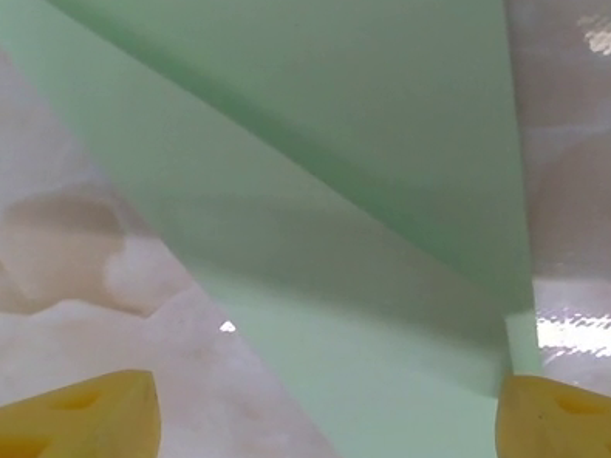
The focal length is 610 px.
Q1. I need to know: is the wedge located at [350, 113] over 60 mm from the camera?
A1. Yep

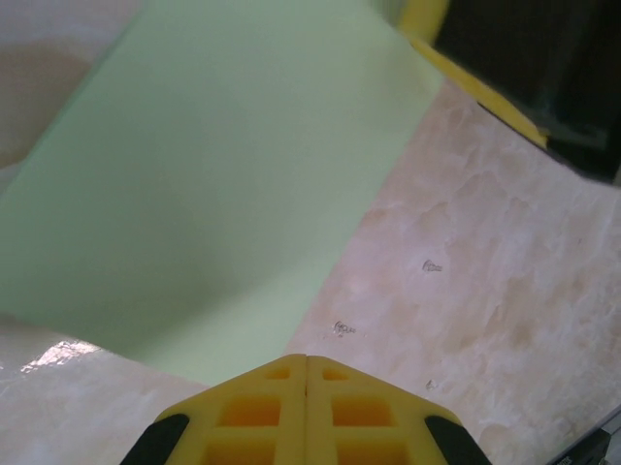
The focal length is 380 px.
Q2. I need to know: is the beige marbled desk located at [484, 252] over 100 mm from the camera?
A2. Yep

